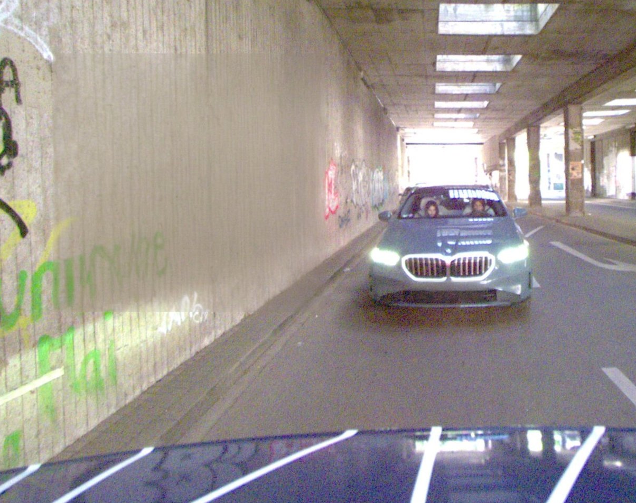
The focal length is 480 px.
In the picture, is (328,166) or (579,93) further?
(579,93)

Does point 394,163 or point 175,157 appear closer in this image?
point 175,157

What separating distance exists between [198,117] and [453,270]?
9.32 feet

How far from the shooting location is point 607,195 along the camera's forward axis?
106 ft

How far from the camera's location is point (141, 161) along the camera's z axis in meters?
3.90

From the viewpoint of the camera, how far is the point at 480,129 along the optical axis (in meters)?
28.5

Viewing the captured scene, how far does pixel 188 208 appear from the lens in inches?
180

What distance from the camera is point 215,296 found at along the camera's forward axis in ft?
16.9

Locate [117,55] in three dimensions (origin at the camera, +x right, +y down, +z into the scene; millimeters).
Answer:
(-1308, -1341, 3546)

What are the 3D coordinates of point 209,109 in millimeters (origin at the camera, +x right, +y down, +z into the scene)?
(-992, -1387, 4918)

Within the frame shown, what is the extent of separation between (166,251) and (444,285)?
2539 mm

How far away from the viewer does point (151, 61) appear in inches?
155

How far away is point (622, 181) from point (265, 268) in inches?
1266

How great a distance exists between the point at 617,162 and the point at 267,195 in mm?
32655

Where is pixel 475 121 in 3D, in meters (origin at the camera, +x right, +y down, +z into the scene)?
(8.62, -7.07, 24.62)

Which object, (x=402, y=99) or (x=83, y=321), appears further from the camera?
(x=402, y=99)

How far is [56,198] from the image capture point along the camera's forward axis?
3.16 metres

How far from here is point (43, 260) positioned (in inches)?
122

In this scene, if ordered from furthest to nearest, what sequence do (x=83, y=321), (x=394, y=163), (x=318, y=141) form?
(x=394, y=163), (x=318, y=141), (x=83, y=321)

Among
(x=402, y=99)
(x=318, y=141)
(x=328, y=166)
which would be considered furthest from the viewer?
(x=402, y=99)

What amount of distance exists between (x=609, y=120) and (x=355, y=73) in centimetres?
1919

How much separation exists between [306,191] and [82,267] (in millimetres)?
5272

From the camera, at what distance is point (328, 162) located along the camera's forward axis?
9978 mm
